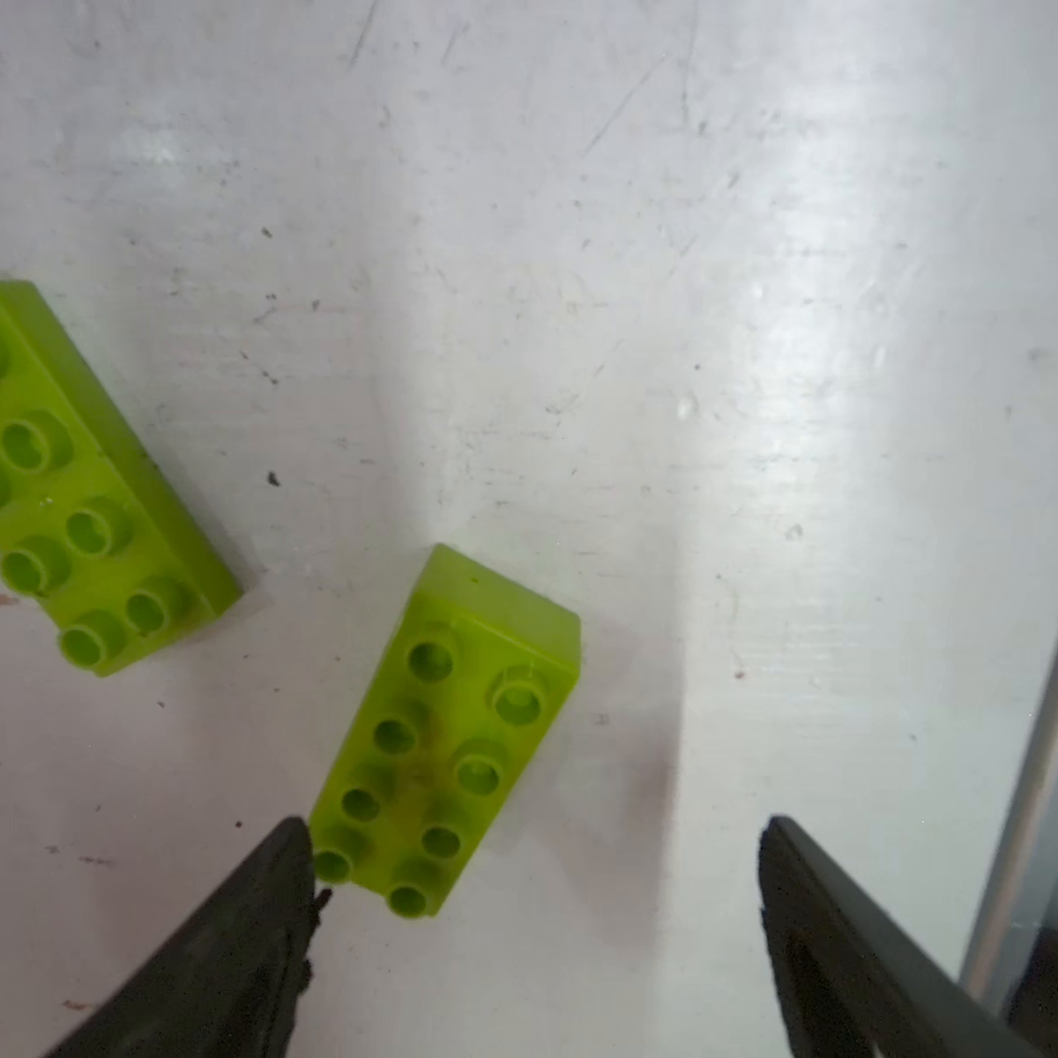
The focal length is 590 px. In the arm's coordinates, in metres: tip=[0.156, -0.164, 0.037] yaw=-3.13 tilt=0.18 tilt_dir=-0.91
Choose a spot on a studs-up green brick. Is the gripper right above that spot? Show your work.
Studs-up green brick: pixel (5, 413)
Going straight down, the gripper lands at: (547, 722)
Gap right in the image ≈ -0.092 m
Gap up in the image ≈ 0.062 m
Image right, in the arm's axes = (cos(yaw), sin(yaw)) = (cos(-3.13), sin(-3.13)) = (-1.000, -0.012)
Image up, in the arm's axes = (-sin(yaw), cos(yaw)) = (0.012, -1.000)
Move = gap right × image right + gap up × image up = -0.092 × (-1.000, -0.012) + 0.062 × (0.012, -1.000) = (0.093, -0.061) m
New position = tip + move = (0.156, -0.164) + (0.093, -0.061) = (0.249, -0.225) m
Length of the move = √(0.093² + (-0.061)²) = 0.111 m
Lined up (within 0.02 m)? 0.111 ≥ 0.02, so no
